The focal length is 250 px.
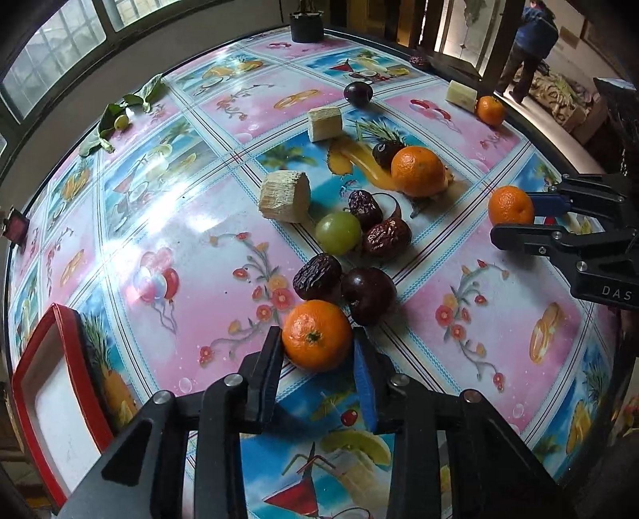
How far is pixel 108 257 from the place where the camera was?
15.5 cm

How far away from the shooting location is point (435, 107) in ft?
0.663

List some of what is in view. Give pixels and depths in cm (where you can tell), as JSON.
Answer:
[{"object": "pale cut chunk", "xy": [284, 196], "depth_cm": 13.1}, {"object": "wrinkled date", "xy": [318, 276], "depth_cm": 12.7}, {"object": "red-rimmed tray", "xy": [60, 383]}, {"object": "patterned table", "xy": [168, 224], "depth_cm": 16.1}, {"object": "dark plum", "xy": [370, 294], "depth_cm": 11.7}, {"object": "green grape", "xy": [338, 232], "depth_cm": 13.1}]

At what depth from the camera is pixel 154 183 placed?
17.9 cm

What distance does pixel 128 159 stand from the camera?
0.658 feet

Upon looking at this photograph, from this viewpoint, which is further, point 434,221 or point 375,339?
point 434,221

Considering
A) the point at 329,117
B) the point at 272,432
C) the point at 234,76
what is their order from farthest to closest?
the point at 234,76 > the point at 329,117 > the point at 272,432

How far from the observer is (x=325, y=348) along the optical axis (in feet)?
0.329

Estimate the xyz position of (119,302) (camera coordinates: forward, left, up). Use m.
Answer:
(0.141, 0.150, -0.024)

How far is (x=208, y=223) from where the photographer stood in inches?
6.23

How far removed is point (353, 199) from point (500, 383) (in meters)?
0.151

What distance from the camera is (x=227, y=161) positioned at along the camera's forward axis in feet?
0.589

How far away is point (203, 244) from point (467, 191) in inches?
7.81

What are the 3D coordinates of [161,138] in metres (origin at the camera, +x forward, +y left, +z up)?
(0.206, 0.173, 0.147)

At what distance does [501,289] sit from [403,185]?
0.097 metres

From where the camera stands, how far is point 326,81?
0.223m

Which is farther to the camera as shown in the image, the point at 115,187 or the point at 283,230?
the point at 115,187

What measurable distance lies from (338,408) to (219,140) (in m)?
0.230
